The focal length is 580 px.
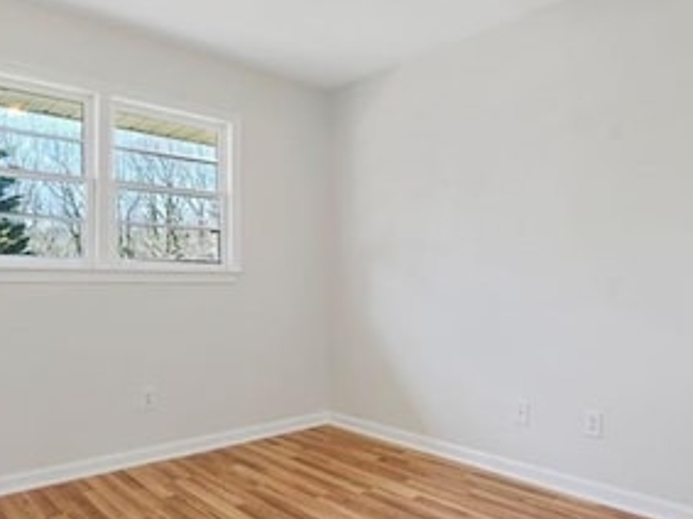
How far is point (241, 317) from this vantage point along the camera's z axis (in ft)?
13.9

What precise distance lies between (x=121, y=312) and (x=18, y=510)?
1163 millimetres

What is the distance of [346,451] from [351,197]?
1.88 metres

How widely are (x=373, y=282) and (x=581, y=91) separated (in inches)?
78.4

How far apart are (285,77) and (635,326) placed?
3058 mm

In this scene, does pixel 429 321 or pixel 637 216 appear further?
pixel 429 321

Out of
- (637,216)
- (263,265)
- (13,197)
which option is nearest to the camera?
(637,216)

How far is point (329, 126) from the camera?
4742 millimetres

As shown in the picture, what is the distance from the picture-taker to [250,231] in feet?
14.2

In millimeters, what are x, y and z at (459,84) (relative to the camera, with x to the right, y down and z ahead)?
(751, -1130, 3702)

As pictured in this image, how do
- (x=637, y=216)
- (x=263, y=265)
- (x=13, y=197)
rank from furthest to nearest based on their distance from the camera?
(x=263, y=265) > (x=13, y=197) > (x=637, y=216)

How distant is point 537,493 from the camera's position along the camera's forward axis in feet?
9.87

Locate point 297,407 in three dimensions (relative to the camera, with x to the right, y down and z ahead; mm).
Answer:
(-339, 1130, 4511)

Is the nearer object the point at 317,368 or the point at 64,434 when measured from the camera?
the point at 64,434

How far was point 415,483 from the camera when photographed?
3.22 m

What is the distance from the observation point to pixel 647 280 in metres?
2.71

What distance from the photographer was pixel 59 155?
3591 millimetres

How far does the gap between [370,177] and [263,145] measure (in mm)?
826

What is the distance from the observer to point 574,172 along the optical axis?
3.03 metres

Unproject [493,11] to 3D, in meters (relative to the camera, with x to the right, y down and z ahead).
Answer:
(0.86, -1.43, 3.27)

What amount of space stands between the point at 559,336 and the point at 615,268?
0.49 m

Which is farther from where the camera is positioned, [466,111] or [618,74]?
[466,111]

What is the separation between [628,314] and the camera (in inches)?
110
